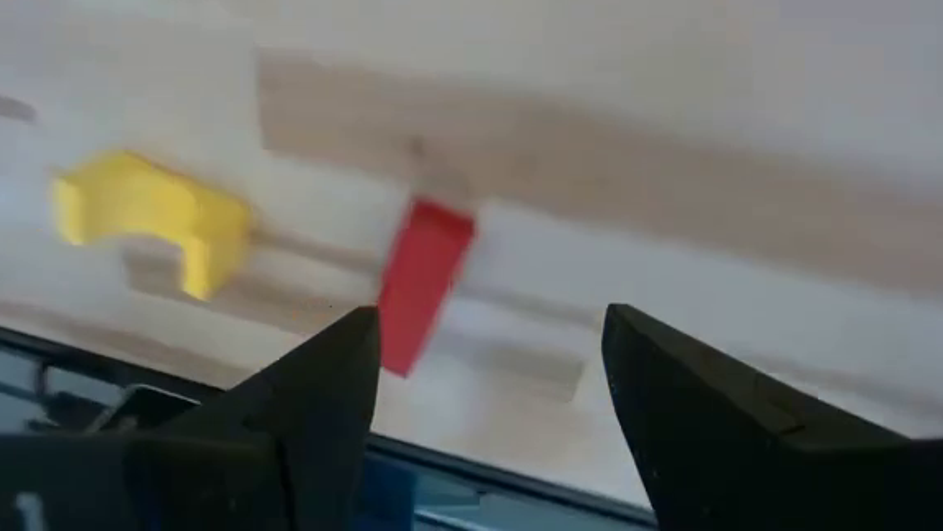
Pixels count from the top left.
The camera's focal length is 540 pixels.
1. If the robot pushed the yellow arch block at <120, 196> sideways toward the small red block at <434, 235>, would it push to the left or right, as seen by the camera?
Right
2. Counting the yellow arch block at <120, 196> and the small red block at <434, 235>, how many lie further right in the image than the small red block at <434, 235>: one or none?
None
